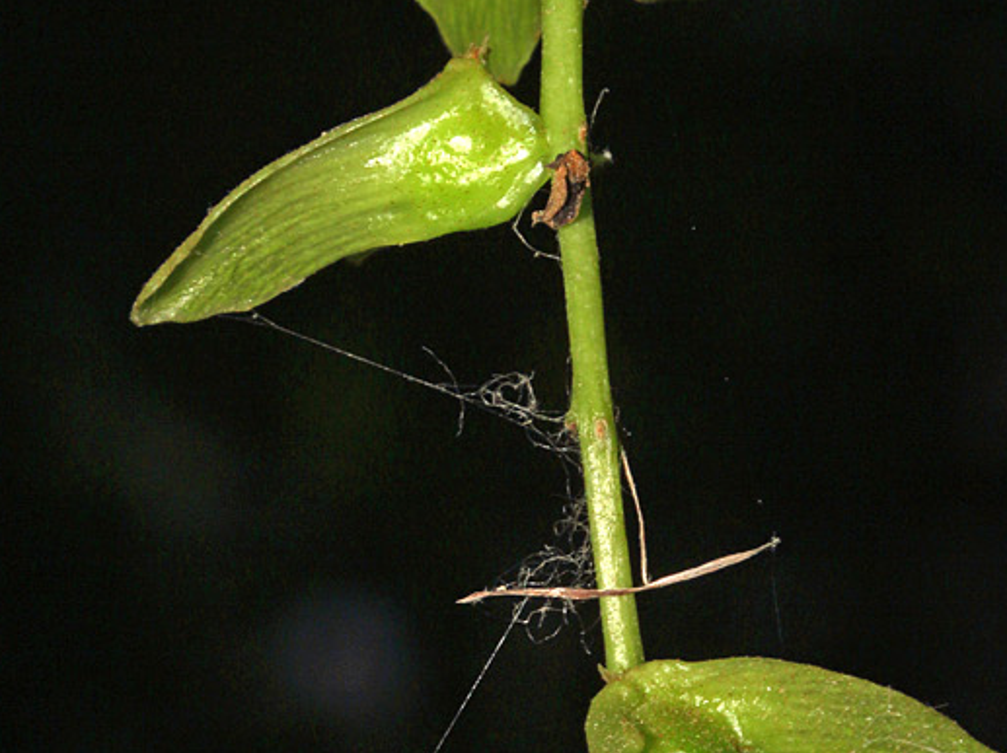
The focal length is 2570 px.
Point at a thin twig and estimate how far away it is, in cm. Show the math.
Location: (622, 590)
Endpoints: (460, 604), (776, 543)
Size in pixels = √((776 − 460)² + (604 − 543)²) = 322 px
Real size ≈ 1.6 cm
Depth = focal length × real size / size in pixels = 2570 × 1.6 / 322 = 12.8 cm
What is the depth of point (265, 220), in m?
0.124
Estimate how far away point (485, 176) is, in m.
0.126
